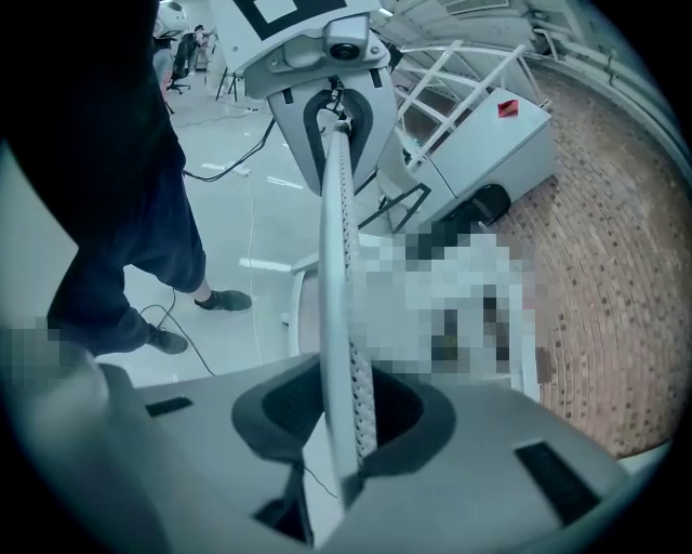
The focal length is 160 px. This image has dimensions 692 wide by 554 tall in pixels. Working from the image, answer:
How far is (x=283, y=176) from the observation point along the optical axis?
46.77 inches

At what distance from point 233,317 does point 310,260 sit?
1.760ft

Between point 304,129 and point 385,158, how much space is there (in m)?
0.972

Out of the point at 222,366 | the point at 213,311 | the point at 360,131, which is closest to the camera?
the point at 360,131

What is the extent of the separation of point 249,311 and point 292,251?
42.8cm

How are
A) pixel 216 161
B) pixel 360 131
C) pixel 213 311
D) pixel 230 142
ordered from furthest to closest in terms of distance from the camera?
pixel 230 142 > pixel 216 161 > pixel 213 311 > pixel 360 131

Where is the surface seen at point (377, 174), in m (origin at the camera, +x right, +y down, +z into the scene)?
(0.240, -0.720, 1.054)

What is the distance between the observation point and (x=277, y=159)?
1.244 metres

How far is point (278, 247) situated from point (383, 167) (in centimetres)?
80.3

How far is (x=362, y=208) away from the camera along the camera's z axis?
1456 millimetres

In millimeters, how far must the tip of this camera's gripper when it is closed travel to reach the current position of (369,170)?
149

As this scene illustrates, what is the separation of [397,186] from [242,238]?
3.176 ft

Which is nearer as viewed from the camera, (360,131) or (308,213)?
(360,131)

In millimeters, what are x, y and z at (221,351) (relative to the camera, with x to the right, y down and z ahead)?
(-576, 357, 612)

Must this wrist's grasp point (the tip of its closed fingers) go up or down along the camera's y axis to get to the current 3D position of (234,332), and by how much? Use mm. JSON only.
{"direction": "down", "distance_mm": 225}

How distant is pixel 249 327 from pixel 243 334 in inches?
1.77

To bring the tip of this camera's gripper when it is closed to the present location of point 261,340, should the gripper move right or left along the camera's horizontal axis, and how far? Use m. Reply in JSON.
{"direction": "left", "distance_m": 0.399}

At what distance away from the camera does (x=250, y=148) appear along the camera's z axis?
116.6cm

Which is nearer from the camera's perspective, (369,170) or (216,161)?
(369,170)

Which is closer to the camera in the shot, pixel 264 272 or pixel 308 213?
pixel 264 272

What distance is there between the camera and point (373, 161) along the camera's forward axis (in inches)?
4.87

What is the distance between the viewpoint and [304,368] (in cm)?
8.2

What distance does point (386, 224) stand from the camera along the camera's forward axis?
1512mm

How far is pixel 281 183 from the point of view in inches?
45.23

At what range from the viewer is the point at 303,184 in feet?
4.080

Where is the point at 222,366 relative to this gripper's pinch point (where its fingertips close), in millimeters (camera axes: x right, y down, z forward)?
(-555, 368, 480)

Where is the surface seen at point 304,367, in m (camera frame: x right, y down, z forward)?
(-0.023, 0.052, 0.083)
